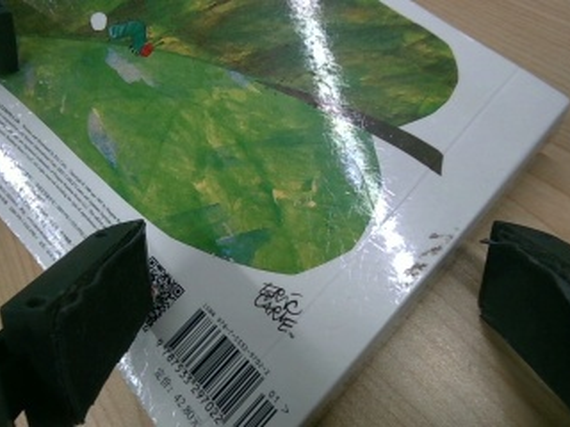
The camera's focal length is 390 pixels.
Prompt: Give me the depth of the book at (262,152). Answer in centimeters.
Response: The book at (262,152) sits about 9.6 cm away.

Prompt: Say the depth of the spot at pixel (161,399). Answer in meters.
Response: Roughly 0.081 m.

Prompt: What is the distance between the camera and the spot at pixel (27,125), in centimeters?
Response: I'd say 11.0 cm.

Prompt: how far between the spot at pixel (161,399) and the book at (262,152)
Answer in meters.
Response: 0.060 m or so.

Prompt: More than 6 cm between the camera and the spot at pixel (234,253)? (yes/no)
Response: yes

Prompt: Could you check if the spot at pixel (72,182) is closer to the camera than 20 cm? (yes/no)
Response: yes

